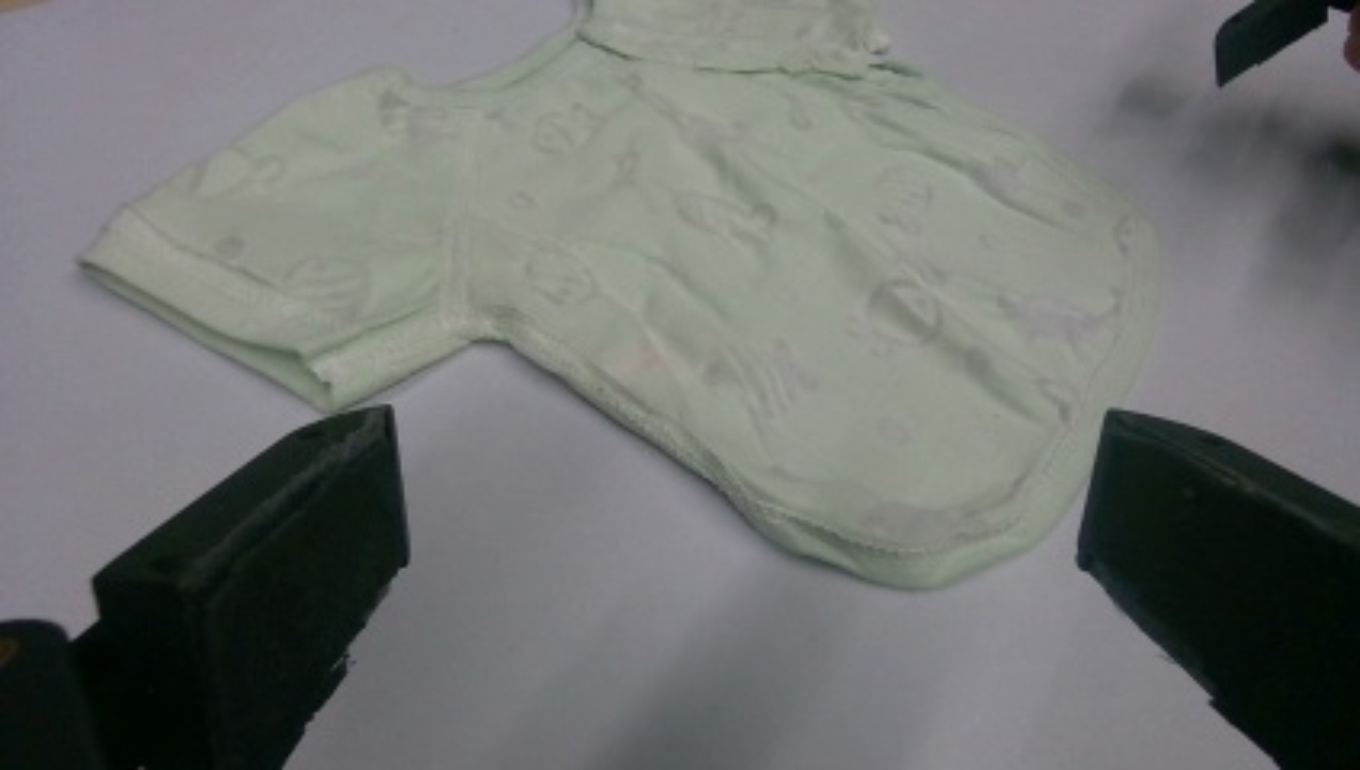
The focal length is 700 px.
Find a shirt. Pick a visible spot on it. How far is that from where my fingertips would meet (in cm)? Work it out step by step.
Where the fingertips would meet: at (739, 431), depth ≈ 11.4 cm
Shirt: at (723, 274), depth ≈ 20.3 cm
Ahead = object depth − fingertip depth = 20.3 − 11.4 = 8.9 cm
Right of the fingertips ≈ 0.3 cm
Down from the fingertips ≈ -4.0 cm
Distance = √(ahead² + right² + down²) = √(8.9² + 0.3² + (-4.0)²) = 9.8 cm
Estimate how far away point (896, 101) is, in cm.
27.1
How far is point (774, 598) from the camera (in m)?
0.151
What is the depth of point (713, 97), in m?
0.255
